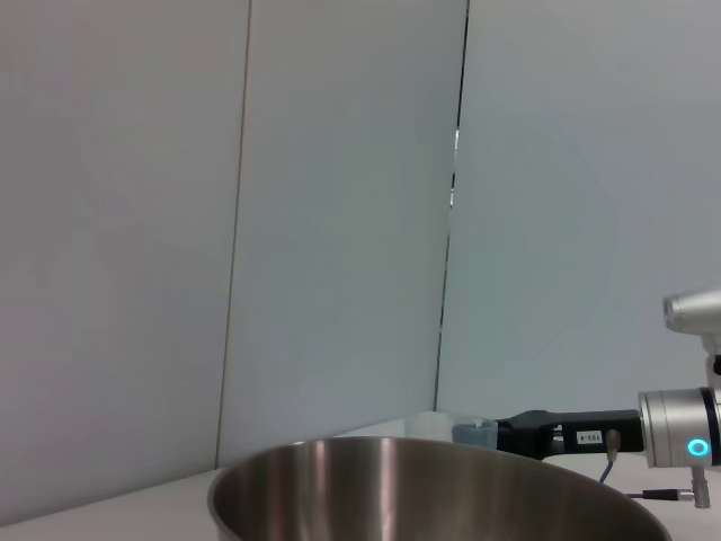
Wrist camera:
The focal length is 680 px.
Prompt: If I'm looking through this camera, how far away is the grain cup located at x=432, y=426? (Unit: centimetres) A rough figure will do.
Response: 87 centimetres.

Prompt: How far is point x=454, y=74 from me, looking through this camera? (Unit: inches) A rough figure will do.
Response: 37 inches.

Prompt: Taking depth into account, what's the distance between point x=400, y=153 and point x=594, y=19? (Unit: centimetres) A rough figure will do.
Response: 29 centimetres.

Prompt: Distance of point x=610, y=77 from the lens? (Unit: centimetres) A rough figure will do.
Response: 84 centimetres.

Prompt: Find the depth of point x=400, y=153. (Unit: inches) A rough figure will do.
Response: 33 inches.

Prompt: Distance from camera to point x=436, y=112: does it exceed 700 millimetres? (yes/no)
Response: Yes.

